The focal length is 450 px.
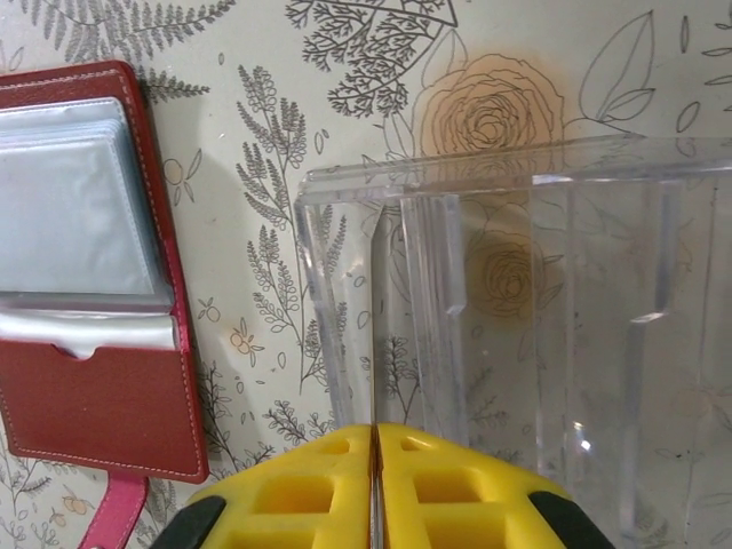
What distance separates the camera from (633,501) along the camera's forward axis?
14.3cm

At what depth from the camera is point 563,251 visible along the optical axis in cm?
12.6

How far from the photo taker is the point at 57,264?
0.527 feet

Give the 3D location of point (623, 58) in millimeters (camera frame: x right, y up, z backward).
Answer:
(63, 53, -109)

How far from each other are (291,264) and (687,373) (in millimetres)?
124

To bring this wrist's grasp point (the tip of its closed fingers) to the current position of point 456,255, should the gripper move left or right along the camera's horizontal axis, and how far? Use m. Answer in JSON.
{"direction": "right", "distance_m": 0.025}

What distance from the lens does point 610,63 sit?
0.362 ft

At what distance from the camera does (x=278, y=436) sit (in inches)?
6.89

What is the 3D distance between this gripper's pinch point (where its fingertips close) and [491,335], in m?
0.061

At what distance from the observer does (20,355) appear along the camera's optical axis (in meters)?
0.188

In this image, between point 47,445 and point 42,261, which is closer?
point 42,261

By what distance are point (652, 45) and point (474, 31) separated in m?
0.043

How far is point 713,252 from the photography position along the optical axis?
116 mm

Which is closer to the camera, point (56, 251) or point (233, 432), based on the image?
point (56, 251)

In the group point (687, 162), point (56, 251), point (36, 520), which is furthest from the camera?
point (36, 520)

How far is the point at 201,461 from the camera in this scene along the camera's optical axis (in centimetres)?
17.7

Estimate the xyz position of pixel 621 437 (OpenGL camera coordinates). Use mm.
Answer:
(78, -51, -137)

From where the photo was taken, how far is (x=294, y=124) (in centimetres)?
13.6

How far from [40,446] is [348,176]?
19.0 cm

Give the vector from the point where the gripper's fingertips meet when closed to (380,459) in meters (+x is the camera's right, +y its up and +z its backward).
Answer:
(0.001, 0.004, 0.018)

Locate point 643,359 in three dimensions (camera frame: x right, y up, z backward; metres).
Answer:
(0.080, -0.025, -0.129)

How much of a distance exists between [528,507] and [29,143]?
177 mm

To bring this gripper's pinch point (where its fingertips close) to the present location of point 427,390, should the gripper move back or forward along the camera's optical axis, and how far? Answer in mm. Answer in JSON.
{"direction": "forward", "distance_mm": 56}

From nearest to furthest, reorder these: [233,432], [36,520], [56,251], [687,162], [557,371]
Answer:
[687,162] → [557,371] → [56,251] → [233,432] → [36,520]

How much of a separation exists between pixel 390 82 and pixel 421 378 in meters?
0.092

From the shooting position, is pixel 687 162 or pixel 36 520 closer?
pixel 687 162

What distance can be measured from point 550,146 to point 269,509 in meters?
0.108
